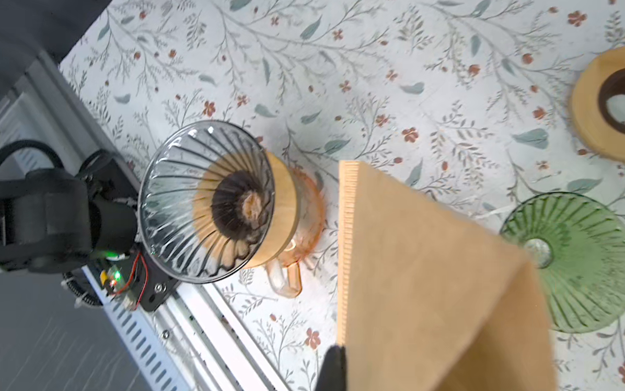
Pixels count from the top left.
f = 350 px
Judge whether pixel column 286, row 151 lies more than 90cm away from the camera. Return JSON.
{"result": false}

From the camera, how far is pixel column 261, row 84, in centimetres? Return JSON.
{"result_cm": 43.6}

If I'm looking through this camera, how far away is pixel column 151, row 70, in centimetres? Return JSON.
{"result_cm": 49.3}

